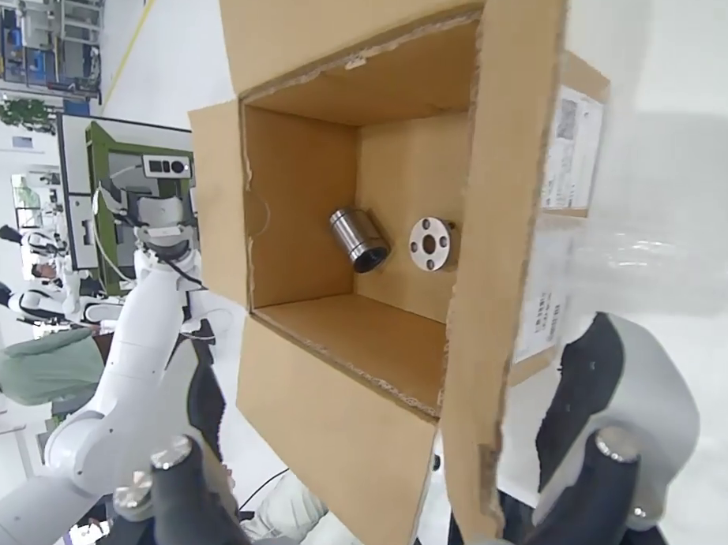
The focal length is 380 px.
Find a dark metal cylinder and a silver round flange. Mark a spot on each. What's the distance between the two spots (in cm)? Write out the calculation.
Dark metal cylinder: at (357, 236), depth ≈ 44.0 cm
Silver round flange: at (430, 242), depth ≈ 40.4 cm
Gap across the image ≈ 8.4 cm
Depth gap = 44.0 - 40.4 = 3.6 cm
Straight-line distance = sqrt(gap across the image^2 + depth gap^2) = sqrt(8.4^2 + 3.6^2) = 9.1 cm
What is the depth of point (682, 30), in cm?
23.0
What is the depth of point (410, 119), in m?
0.41
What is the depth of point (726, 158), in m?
0.23
